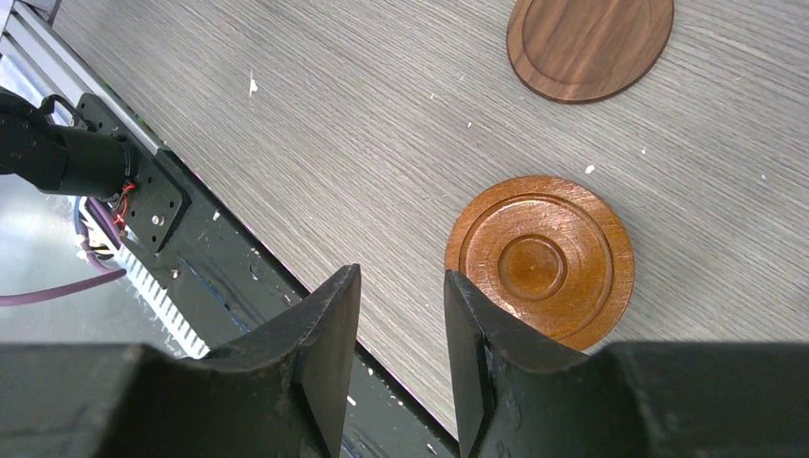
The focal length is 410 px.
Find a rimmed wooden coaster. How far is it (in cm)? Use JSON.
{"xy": [540, 247], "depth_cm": 24.7}
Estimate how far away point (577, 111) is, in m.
0.245
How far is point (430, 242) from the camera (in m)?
0.284
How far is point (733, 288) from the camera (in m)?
0.214
